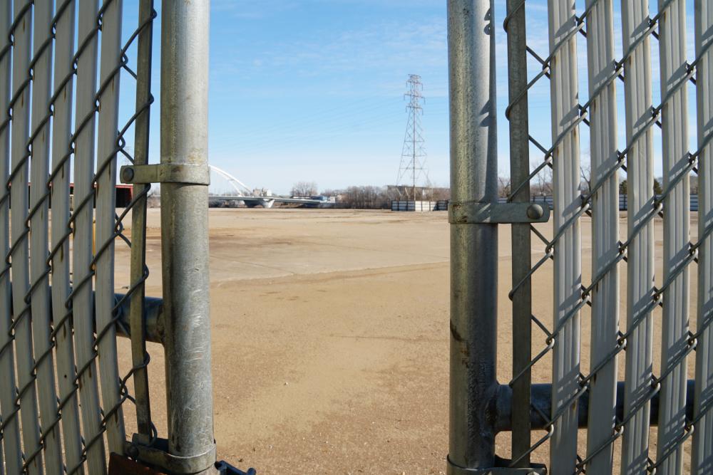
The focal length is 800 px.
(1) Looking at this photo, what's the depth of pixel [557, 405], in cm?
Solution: Pixel [557, 405] appears at a camera distance of 85.0 centimeters.
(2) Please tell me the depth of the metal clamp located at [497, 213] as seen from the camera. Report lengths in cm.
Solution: In this image, the depth of the metal clamp located at [497, 213] is roughly 83.3 centimeters.
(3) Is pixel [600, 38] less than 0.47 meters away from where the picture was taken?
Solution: nope
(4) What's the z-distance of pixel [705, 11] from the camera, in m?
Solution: From the lens, pixel [705, 11] is about 0.827 meters away.
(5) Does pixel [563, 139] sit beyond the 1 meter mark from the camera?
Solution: nope
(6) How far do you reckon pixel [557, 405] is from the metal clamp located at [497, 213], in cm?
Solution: A string stretched from pixel [557, 405] to the metal clamp located at [497, 213] would measure 21.6 centimeters.
